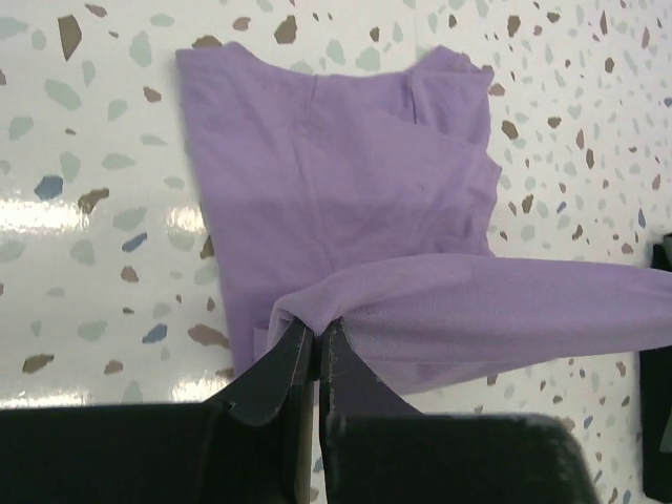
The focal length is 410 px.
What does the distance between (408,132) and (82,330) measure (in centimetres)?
26.8

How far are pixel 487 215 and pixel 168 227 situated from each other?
25.7cm

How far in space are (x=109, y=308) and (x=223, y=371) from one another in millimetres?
79

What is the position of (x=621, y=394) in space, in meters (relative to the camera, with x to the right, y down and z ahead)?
(0.295, 0.147, 0.429)

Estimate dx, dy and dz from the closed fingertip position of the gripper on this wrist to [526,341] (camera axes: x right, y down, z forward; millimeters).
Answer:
(83, 11, 17)

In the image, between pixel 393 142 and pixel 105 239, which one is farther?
pixel 393 142

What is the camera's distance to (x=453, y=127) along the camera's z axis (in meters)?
0.346

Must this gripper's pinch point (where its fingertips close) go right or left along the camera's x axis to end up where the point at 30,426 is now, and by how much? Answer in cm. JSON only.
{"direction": "left", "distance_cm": 1.7}

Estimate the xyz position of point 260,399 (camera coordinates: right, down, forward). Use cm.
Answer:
(-1.5, 2.7, 7.5)

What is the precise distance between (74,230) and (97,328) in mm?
59

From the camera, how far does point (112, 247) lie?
24.4 centimetres

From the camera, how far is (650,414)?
0.430 meters

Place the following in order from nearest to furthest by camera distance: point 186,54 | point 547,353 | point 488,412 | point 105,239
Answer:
1. point 547,353
2. point 105,239
3. point 186,54
4. point 488,412

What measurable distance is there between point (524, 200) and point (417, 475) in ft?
1.295

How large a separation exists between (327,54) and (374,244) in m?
0.147

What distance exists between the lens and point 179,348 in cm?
25.7

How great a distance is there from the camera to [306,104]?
0.970 feet

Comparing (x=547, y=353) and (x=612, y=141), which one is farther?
(x=612, y=141)

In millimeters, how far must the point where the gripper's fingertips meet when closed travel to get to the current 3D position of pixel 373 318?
21

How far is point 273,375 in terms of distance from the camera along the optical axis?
0.291 ft

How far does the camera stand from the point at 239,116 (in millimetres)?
277

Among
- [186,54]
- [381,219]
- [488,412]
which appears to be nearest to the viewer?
[186,54]

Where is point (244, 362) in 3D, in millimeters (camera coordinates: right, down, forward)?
(-66, 71, 272)

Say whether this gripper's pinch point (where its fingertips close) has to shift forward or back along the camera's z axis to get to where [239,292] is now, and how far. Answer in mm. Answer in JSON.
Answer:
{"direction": "forward", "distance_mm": 125}

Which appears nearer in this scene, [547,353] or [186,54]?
[547,353]

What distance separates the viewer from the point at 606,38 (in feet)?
1.445

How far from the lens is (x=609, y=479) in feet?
1.368
